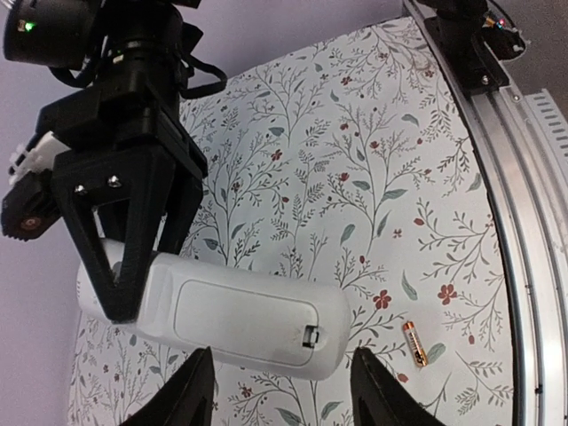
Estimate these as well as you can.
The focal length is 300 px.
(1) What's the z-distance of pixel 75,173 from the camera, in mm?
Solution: 122mm
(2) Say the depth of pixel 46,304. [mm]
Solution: 472mm
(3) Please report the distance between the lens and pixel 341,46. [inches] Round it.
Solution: 19in
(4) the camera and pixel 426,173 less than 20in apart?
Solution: yep
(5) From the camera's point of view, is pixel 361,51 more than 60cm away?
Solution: nope
